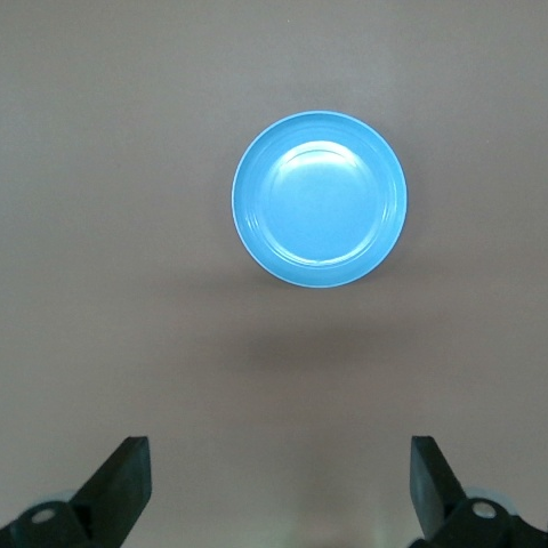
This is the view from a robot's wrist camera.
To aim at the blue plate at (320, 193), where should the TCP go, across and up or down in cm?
right 2.2, then up 13.0
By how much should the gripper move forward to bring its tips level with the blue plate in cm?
36.4
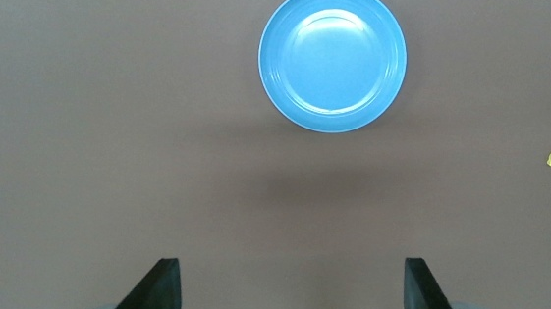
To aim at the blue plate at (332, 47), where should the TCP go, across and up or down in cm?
right 3.0, then up 13.4
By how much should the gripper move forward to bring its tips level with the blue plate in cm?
37.3
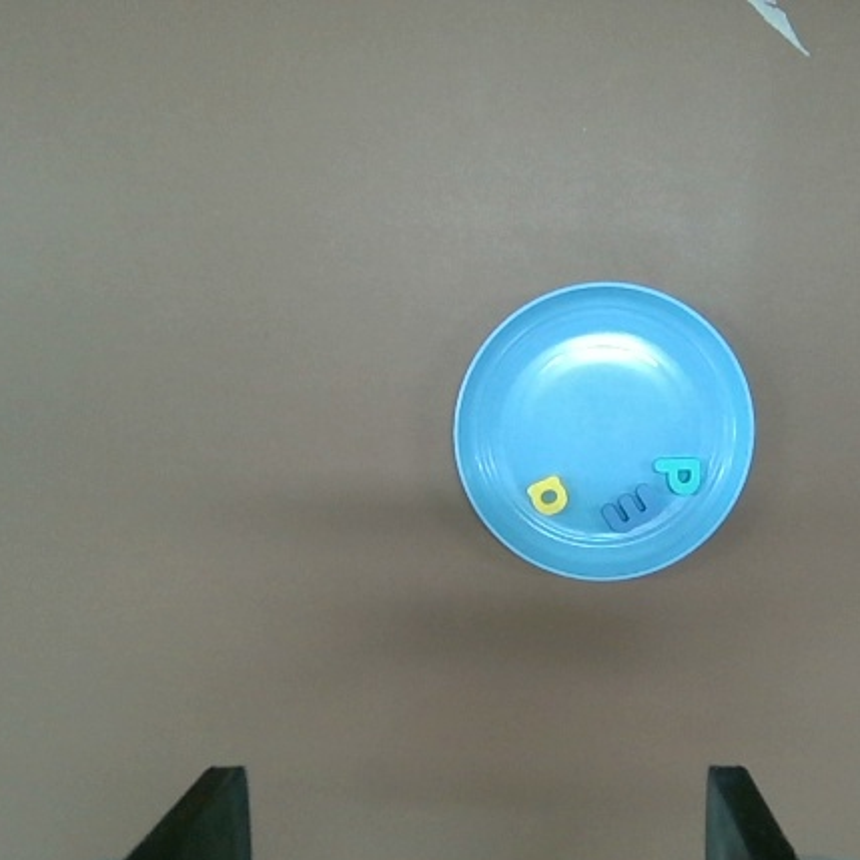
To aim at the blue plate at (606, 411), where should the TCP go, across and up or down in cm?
right 6.2, then up 8.3
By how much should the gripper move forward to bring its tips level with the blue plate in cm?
37.3
